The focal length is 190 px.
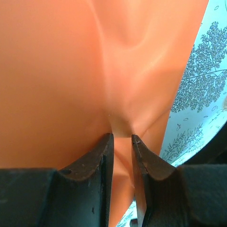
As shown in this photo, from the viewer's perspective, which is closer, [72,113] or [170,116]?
[72,113]

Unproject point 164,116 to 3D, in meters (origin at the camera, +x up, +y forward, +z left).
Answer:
(-0.002, 0.171, -0.048)

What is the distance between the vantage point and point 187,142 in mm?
218

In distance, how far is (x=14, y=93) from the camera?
10.4cm

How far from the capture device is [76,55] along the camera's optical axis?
0.367ft

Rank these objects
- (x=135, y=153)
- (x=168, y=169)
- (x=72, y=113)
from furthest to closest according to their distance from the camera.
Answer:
(x=72, y=113), (x=135, y=153), (x=168, y=169)

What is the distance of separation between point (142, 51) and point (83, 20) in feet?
0.155

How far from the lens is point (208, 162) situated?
147 millimetres

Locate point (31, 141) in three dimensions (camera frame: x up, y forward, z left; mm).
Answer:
(-18, 119, 52)

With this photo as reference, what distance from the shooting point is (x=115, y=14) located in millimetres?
112

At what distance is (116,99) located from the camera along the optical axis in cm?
13.6

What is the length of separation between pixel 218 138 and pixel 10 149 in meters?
0.153

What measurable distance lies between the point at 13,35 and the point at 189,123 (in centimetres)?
18.1

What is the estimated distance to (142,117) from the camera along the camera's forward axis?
0.154 meters

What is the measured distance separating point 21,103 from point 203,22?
156 millimetres

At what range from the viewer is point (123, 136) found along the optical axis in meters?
0.153

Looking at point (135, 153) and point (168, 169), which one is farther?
point (135, 153)
